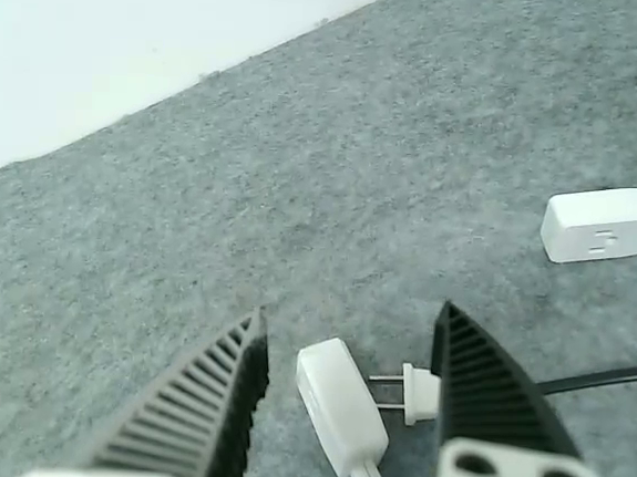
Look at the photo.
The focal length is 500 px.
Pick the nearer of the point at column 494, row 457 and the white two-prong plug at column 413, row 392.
point at column 494, row 457

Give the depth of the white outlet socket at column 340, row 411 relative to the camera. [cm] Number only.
19.4

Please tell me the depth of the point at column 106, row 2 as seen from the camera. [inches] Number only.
15.0

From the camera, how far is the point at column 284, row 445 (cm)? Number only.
21.7

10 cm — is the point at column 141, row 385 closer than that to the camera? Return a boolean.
False

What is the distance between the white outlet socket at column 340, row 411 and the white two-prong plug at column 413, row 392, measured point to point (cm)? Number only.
3.4

